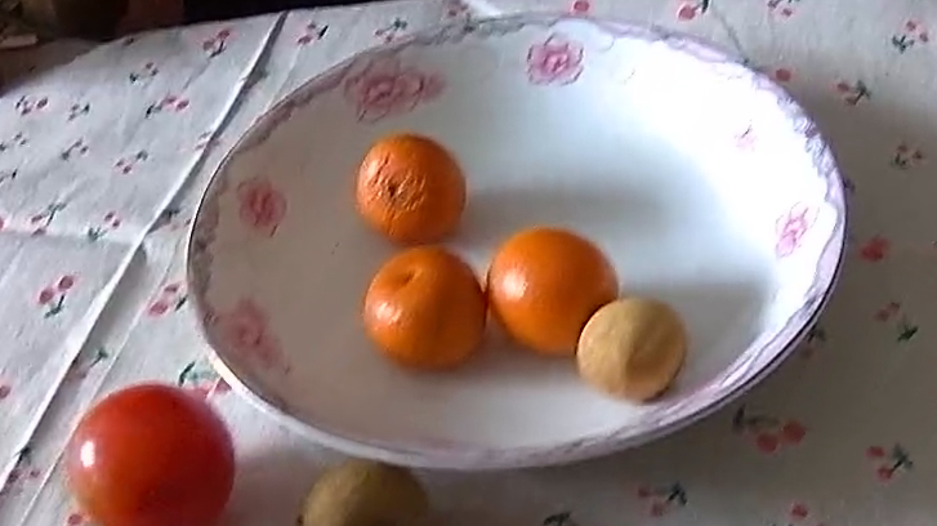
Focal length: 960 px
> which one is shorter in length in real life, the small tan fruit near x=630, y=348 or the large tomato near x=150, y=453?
The small tan fruit
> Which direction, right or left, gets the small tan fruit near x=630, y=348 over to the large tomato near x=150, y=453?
Left
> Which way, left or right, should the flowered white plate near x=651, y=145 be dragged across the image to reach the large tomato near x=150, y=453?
Left
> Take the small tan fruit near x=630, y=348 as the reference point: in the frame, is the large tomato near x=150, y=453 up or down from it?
Down
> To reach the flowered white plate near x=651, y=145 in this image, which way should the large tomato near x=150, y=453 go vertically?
Up
